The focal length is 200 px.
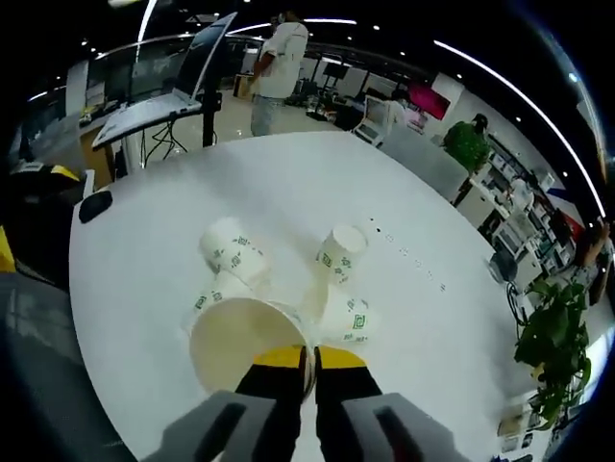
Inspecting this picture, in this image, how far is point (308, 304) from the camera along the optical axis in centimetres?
28.1

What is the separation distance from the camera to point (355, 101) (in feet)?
10.123

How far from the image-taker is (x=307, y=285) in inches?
11.89

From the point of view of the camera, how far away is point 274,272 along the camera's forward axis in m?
0.300

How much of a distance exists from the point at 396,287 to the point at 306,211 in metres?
0.235

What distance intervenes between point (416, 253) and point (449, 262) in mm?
136

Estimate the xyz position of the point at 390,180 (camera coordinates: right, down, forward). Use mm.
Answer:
(305, -240, 672)

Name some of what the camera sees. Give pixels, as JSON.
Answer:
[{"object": "held cup", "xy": [245, 339]}]

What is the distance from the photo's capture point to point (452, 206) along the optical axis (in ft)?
2.486

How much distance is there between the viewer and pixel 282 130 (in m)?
2.699

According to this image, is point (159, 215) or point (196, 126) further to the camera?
point (196, 126)

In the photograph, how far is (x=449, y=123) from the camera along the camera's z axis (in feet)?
9.331

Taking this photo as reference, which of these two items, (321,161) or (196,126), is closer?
(321,161)

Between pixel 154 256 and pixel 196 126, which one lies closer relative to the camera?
pixel 154 256

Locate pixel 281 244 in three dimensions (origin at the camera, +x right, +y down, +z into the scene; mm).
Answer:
(-45, -1, 338)

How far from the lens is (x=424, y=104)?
1.737m

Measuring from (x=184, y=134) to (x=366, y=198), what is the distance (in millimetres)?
2688

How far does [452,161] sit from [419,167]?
0.583ft
